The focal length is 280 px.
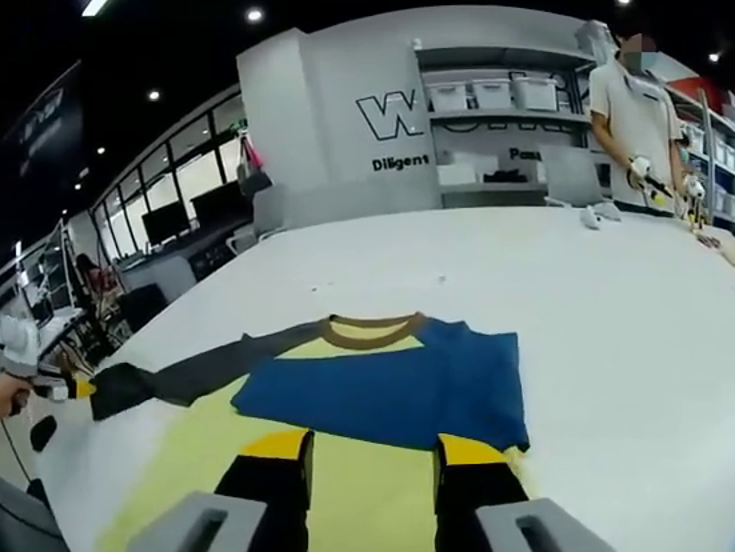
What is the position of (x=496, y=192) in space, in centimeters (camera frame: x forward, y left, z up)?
(196.6, -99.8, 67.2)

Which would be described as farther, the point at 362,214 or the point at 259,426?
the point at 362,214

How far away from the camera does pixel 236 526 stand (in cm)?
3.9

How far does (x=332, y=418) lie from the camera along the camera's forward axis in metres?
0.230

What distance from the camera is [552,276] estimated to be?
1.288 feet

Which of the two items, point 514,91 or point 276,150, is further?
point 276,150

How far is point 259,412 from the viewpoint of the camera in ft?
0.805

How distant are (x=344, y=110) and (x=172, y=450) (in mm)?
2769

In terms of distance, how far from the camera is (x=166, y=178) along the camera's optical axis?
340.0 centimetres

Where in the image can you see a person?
[638, 120]

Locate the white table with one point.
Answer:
(618, 320)

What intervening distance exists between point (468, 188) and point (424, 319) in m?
1.772

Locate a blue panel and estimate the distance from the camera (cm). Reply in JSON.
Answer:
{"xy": [391, 387], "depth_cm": 25.4}

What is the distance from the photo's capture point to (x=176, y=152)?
3216mm

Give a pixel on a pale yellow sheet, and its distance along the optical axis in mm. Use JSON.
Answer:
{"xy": [363, 520], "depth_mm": 136}

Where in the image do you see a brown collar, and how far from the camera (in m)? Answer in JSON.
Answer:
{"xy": [371, 330], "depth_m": 0.356}

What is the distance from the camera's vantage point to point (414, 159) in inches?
95.01

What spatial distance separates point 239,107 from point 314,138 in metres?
1.588

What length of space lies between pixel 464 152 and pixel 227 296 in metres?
2.080

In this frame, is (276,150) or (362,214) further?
(276,150)

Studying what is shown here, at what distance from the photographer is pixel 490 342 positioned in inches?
10.99

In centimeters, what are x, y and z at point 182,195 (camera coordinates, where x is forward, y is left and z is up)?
(346.1, 277.4, 130.4)
